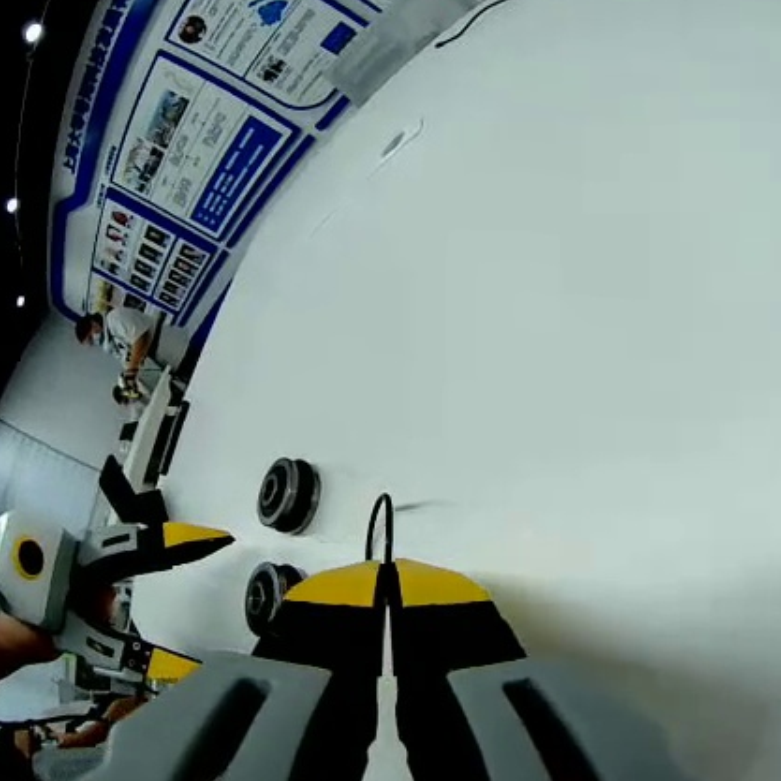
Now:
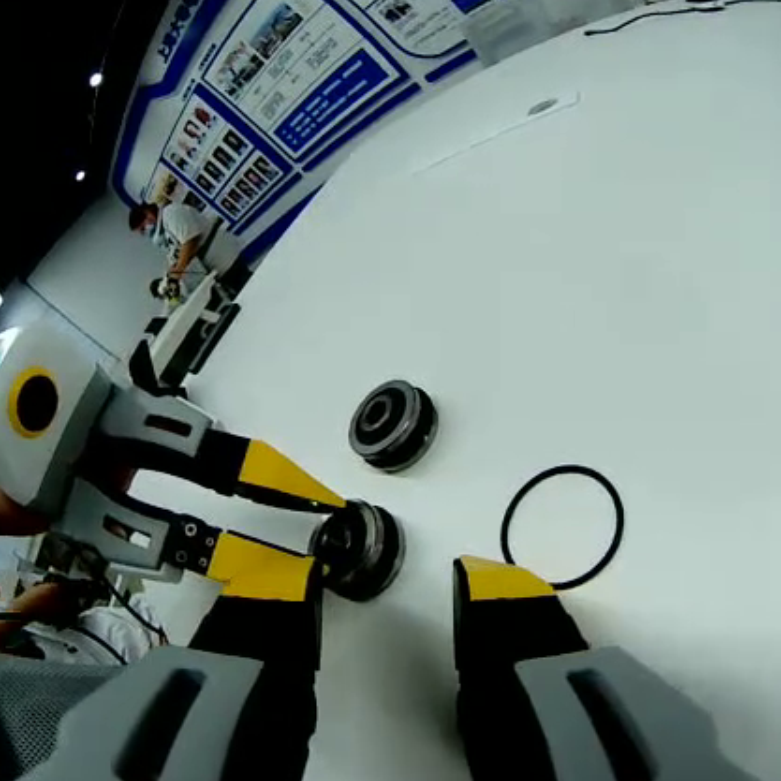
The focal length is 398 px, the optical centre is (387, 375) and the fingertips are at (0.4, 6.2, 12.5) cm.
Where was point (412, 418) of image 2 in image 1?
[294, 487]
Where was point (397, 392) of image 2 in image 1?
[281, 468]
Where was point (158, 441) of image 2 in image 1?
[114, 551]
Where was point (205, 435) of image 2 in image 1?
[137, 535]
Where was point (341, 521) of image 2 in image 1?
[258, 581]
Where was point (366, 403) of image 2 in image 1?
[264, 482]
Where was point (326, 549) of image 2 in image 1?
[251, 608]
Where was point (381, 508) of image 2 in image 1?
[286, 565]
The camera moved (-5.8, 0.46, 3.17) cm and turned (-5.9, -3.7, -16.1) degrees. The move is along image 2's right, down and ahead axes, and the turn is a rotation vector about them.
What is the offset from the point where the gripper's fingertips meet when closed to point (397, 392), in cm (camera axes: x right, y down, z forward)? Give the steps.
In image 1: (281, 468)
Lens distortion: small
Without the rotation = (281, 468) rotated by (5.9, 3.7, 16.1) degrees = (294, 397)
Parallax in x = 294 - 397 = -103 px
Pixels from centre = 294 - 387 = -93 px
Depth = (focal length × move right - pixels from centre × move ahead) / parallax = (398 × (-5.8) - (-93) × 3.17) / (-103) = (-2308.4 - (-294.81)) / (-103) = -2013.59 / (-103) = 19.5 cm
Right of the camera = (x - centre x) × depth / focal length = (397 - 387) × 19.5 / 398 = 0.5 cm
Down from the camera = (y - centre y) × depth / focal length = (392 - 375) × 19.5 / 398 = 0.8 cm
From the fingertips = (right, down, depth) - fingertips = (0.5, 0.8, 19.5) - (0.4, 6.2, 12.5) = (0.1, -5.4, 7.0) cm
Between the fingers? no
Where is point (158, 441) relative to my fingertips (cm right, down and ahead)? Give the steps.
In image 1: (114, 551)
Lens distortion: too large to triangulate
Estimated depth ≈ 15.3 cm
Right of the camera ≈ -10.1 cm
Down from the camera ≈ 2.9 cm
From the fingertips = (right, down, depth) - fingertips = (-10.1, 2.9, 15.3) - (0.4, 6.2, 12.5) = (-10.5, -3.3, 2.8) cm
Between the fingers? no
